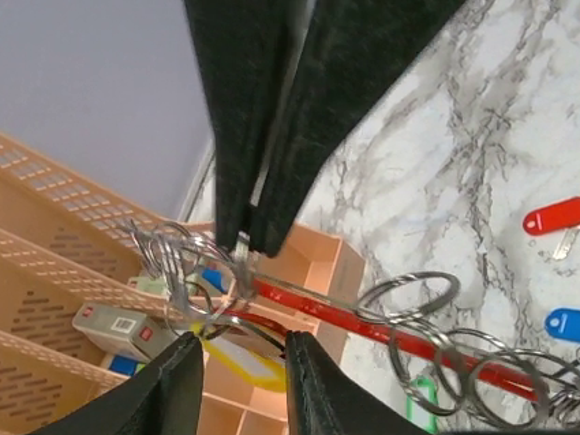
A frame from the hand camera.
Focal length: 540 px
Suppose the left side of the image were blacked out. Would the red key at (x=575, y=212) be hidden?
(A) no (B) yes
(A)

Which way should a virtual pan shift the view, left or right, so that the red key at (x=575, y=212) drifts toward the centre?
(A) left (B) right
(B)

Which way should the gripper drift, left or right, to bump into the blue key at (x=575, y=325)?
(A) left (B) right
(B)

